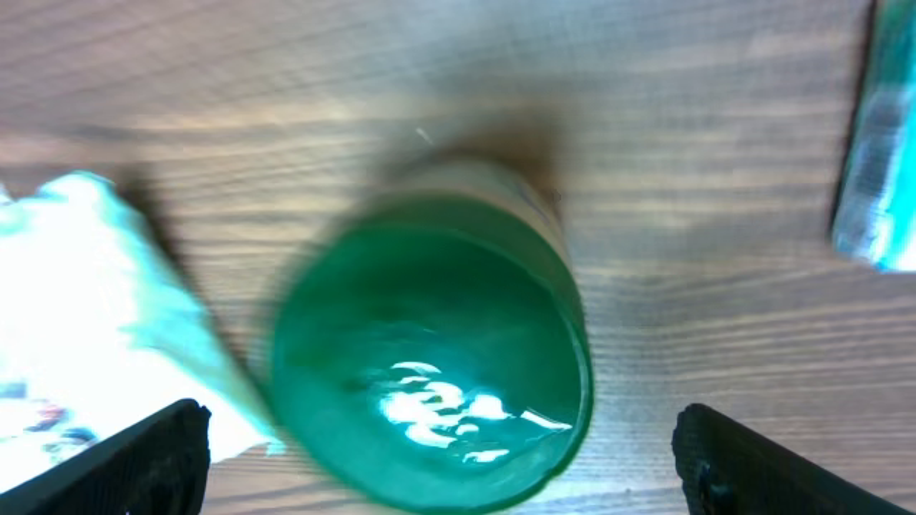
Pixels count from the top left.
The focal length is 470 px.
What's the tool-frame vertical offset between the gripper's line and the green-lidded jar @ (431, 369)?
up 17 mm
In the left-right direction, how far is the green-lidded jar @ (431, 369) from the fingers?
left 4 mm
